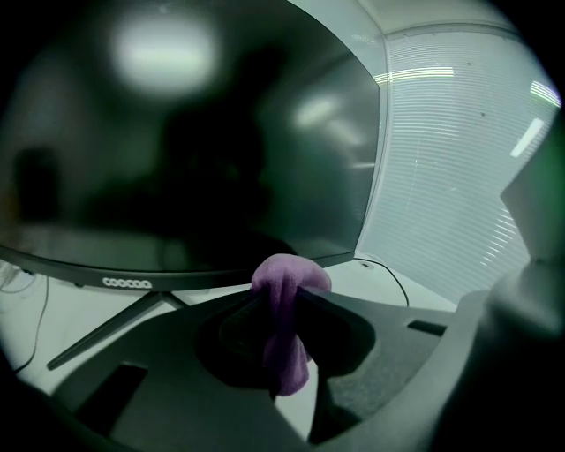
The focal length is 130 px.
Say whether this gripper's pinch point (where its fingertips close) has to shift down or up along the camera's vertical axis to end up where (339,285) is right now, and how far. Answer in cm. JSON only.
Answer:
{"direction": "down", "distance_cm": 10.3}

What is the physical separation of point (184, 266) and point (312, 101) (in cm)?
18.7

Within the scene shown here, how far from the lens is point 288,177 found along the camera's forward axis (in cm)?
11.5

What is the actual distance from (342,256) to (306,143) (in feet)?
0.578

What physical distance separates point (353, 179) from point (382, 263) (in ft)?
2.031

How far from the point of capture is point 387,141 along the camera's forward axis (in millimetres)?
528

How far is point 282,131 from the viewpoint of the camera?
3.89 inches

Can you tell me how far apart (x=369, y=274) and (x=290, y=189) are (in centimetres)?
45.4

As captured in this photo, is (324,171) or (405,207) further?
(405,207)

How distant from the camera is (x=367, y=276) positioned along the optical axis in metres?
0.382

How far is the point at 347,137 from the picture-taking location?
0.144 meters

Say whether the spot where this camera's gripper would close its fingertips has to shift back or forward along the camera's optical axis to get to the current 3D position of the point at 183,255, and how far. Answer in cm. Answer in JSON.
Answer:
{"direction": "back", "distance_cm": 2.6}

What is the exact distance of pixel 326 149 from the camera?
130mm

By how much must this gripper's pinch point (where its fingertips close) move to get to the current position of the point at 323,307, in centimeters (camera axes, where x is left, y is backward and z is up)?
(-1.4, 4.6, 0.8)

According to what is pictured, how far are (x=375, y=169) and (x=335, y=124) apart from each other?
605 millimetres

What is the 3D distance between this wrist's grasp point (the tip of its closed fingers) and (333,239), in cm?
10.1

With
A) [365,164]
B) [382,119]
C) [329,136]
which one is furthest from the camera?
[382,119]

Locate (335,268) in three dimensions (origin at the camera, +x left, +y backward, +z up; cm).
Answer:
(-16.4, -38.9, -13.8)

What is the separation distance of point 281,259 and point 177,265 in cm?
8.0

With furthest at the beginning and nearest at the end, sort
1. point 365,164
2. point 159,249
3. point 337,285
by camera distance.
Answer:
point 337,285 → point 365,164 → point 159,249

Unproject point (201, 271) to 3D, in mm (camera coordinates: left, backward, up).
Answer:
(65, -94, -38)

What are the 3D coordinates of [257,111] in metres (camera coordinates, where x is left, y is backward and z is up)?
(0.019, -0.083, 0.086)

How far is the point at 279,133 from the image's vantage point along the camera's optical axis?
9.8 cm

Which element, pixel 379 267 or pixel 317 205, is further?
pixel 379 267

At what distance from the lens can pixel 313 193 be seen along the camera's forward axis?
0.451 ft

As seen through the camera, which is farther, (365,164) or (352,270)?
(352,270)

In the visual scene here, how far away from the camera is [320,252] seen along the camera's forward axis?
0.565 ft
